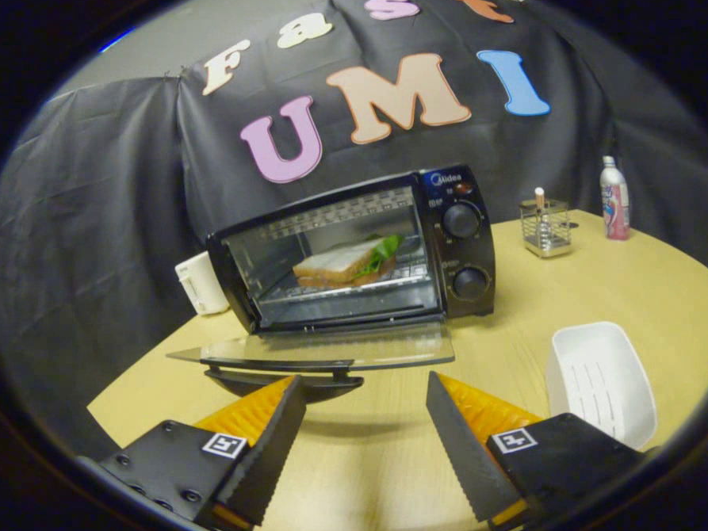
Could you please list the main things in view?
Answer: Toaster oven, sandwich, white container, wire holder, pink and white bottle, white cup-like item, table, letters, black cloth, gripper fingers.
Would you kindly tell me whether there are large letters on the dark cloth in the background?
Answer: Yes, there are.
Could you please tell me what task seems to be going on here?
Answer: A gripper seems to be working at a countertop appliance with food inside, perhaps to take the food out or heat it.
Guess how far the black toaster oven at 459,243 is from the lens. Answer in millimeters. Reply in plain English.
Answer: Seen from the camera, the black toaster oven at 459,243 lies at a depth of 241 millimetres.
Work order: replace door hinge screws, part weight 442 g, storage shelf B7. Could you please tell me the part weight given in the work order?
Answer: The part weight given in the work order is 442 g.
